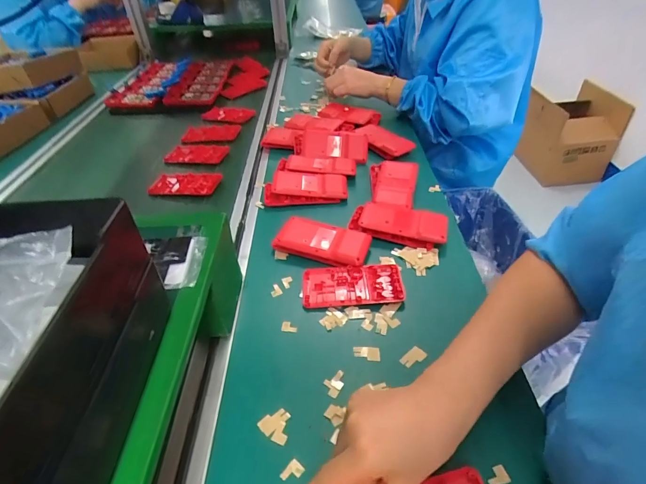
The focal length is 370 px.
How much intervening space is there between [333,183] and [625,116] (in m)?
1.690

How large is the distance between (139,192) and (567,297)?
0.811 m

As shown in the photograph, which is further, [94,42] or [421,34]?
[94,42]

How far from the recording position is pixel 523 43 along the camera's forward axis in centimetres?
72.6

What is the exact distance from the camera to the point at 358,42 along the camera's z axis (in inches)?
42.02

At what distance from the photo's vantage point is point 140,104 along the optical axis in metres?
0.919

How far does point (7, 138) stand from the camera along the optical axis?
77.4 centimetres

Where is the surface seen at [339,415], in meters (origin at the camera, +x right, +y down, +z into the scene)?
(0.016, 0.162, 0.350)

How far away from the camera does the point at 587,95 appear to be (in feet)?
5.626

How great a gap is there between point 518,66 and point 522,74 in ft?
0.071

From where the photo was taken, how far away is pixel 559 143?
5.377 feet

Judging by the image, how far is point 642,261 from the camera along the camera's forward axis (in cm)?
20.6

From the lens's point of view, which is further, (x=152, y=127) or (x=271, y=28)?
(x=271, y=28)

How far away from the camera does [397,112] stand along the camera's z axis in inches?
31.93

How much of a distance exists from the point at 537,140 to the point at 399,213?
4.708 feet

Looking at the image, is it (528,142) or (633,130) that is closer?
(528,142)

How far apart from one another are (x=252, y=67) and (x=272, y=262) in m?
0.852

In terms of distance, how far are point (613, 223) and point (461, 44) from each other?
60.2 cm

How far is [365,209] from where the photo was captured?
548 mm

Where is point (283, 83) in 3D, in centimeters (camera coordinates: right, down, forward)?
(-11.2, -45.3, 107.1)

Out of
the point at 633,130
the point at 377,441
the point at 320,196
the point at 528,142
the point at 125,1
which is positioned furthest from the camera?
the point at 633,130

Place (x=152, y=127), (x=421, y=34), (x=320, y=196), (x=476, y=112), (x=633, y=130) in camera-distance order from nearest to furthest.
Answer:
(x=320, y=196) → (x=476, y=112) → (x=421, y=34) → (x=152, y=127) → (x=633, y=130)

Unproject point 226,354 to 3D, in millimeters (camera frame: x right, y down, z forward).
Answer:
(-104, 122, 405)
